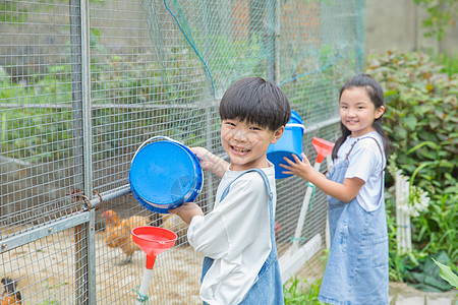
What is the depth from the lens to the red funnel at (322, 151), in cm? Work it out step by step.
Edge pixels: (320, 138), (320, 163)
Actual size parallel to the image plane ≈ 15.1 cm
Apparent size = 163 - 138 = 25 px
Focal length ≈ 490 px
Depth = focal length · actual size / apparent size = 490 · 15.1 / 25 = 296.0 cm
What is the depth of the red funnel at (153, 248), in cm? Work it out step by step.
Edge pixels: (132, 238), (176, 238)
Actual size parallel to the image plane ≈ 14.9 cm
Apparent size = 176 - 132 = 44 px
Depth = focal length · actual size / apparent size = 490 · 14.9 / 44 = 165.9 cm
